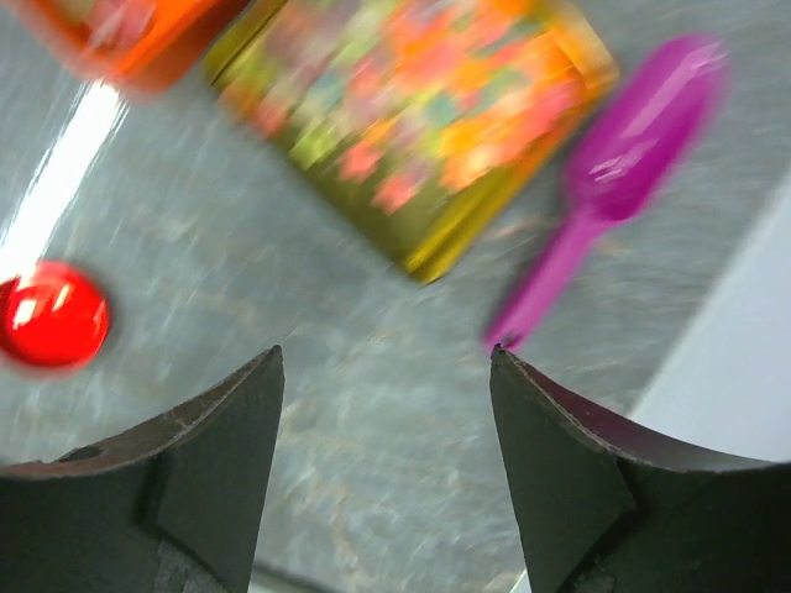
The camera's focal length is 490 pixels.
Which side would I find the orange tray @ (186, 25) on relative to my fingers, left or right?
Horizontally, the orange tray is offset from the gripper to the left.
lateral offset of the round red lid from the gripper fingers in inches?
The side offset from the fingertips to the round red lid works out to 7.9 in left.
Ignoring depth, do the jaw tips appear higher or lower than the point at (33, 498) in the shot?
The jaw tips are higher in the shot.
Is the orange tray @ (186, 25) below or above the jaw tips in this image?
The orange tray @ (186, 25) appears above the jaw tips in the image.
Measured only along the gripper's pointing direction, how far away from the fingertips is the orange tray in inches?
Measured along the approach axis, the fingertips are short of the orange tray by 6.5 in.
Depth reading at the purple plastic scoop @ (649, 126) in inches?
The distance between the lens and the purple plastic scoop is 11.6 in.
